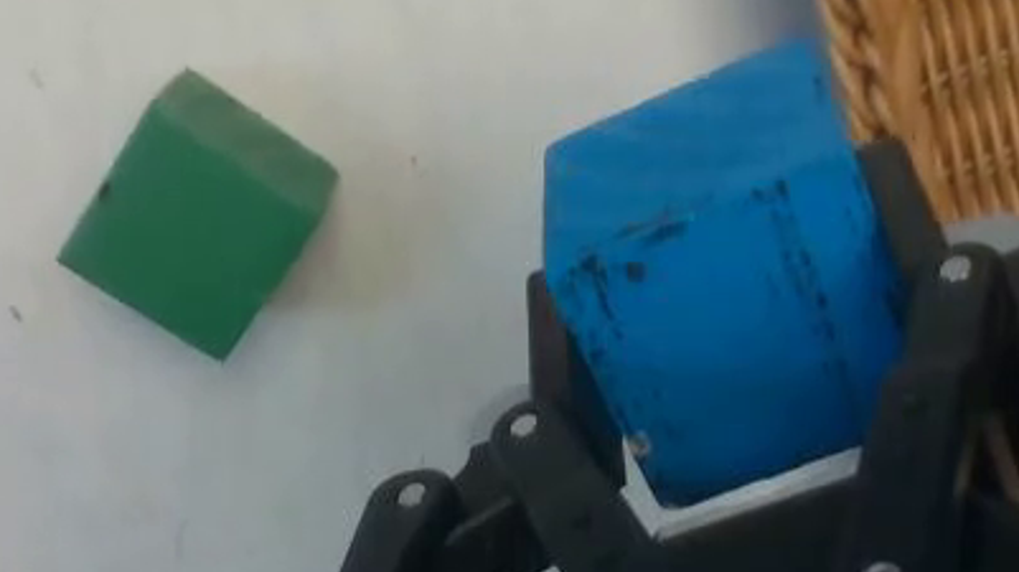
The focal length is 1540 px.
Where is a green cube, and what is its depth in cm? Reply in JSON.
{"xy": [209, 204], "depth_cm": 39.4}
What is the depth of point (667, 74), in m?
0.430
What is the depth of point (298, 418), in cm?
47.3
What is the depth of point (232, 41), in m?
0.423
